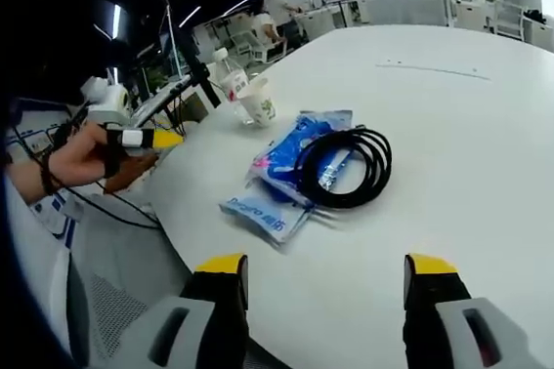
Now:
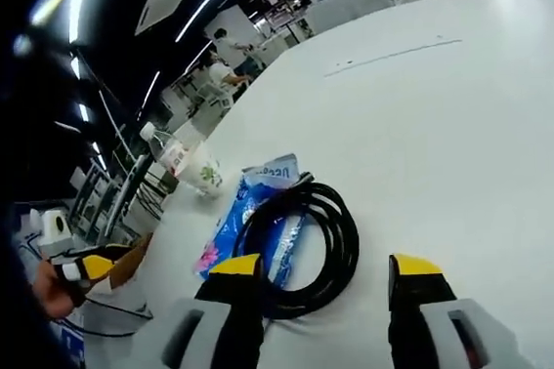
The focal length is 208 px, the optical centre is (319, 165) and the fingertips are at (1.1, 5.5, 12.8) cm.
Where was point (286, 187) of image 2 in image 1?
[344, 130]
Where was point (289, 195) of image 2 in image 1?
[344, 135]
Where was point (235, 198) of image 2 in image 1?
[294, 129]
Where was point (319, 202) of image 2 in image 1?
[368, 143]
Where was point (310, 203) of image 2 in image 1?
[360, 142]
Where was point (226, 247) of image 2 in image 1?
[282, 160]
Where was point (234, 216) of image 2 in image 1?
[292, 140]
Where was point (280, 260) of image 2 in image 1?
[329, 176]
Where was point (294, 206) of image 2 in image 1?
[346, 144]
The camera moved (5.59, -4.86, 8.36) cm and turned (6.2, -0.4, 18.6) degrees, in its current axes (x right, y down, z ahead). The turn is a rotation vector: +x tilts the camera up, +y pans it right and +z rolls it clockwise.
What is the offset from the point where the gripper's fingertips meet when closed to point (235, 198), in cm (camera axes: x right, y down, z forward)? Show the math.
Match in image 1: (294, 129)
Lens distortion: too large to triangulate
Depth ≈ 23.8 cm
Right of the camera ≈ -10.2 cm
Down from the camera ≈ 4.1 cm
From the fingertips = (right, down, depth) − fingertips = (-10.2, 4.1, 23.8) − (1.1, 5.5, 12.8) = (-11.3, -1.4, 11.0) cm
If I closed now, would that point be between the fingertips? no
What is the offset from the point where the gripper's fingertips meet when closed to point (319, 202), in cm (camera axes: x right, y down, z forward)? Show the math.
Match in image 1: (368, 143)
Lens distortion: small
With the camera's turn undone = (368, 143) rotated by (-6.2, 0.4, -18.6) degrees = (363, 151)
Parallax in y = 151 − 202 = -51 px
Pixels from centre = 151 − 165 = -14 px
Depth = (focal length × move down − pixels from centre × move ahead) ÷ parallax = (208 × (-4.86) − (-14) × 8.36) ÷ (-51) = (-1010.88 − (-117.04)) ÷ (-51) = -893.84 ÷ (-51) = 17.5 cm
Right of the camera = (x − centre x) × depth ÷ focal length = (319 − 319) × 17.5 ÷ 208 = 0.0 cm
Down from the camera = (y − centre y) × depth ÷ focal length = (202 − 165) × 17.5 ÷ 208 = 3.1 cm
From the fingertips = (right, down, depth) − fingertips = (0.0, 3.1, 17.5) − (1.1, 5.5, 12.8) = (-1.1, -2.4, 4.7) cm
If I closed now, would that point be between the fingertips? no
